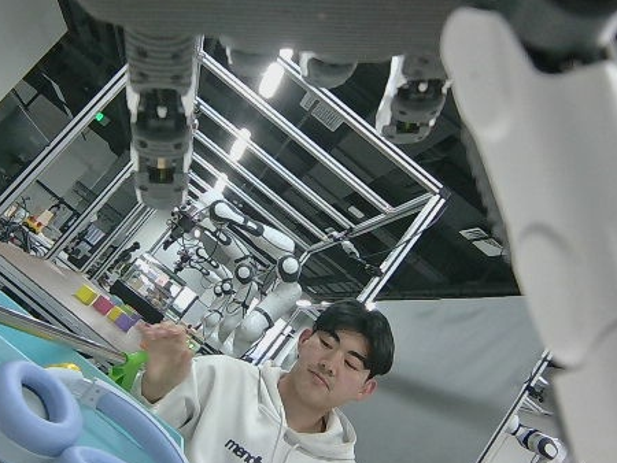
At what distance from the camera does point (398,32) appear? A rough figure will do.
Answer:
10 cm
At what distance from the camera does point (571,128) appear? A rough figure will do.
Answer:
8 cm
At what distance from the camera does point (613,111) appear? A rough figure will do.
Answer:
8 cm
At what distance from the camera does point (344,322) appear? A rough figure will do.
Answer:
134 cm
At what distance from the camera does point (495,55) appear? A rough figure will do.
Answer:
8 cm
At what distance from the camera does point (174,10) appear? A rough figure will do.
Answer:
10 cm
